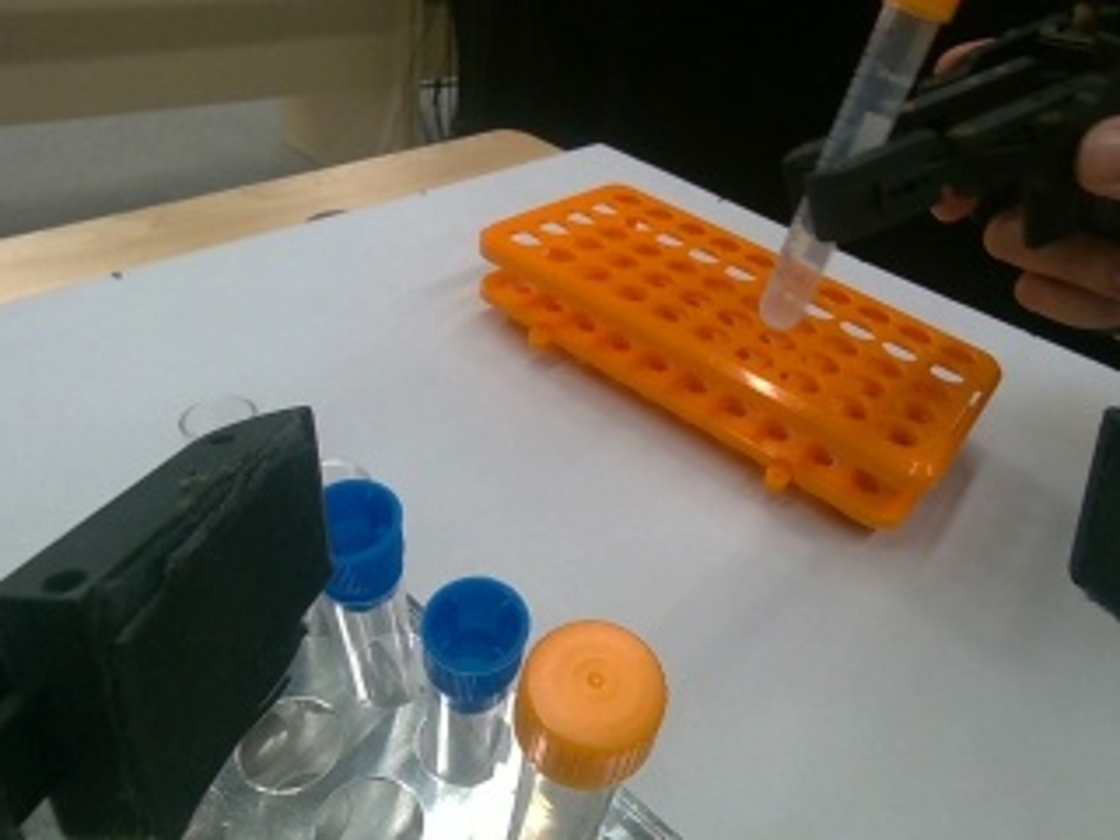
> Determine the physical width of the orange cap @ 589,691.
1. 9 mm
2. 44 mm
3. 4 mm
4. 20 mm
4
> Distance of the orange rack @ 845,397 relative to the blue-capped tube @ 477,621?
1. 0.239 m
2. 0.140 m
1
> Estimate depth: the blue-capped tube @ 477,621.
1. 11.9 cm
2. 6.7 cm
1
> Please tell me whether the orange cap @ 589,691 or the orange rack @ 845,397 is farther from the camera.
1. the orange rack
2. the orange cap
1
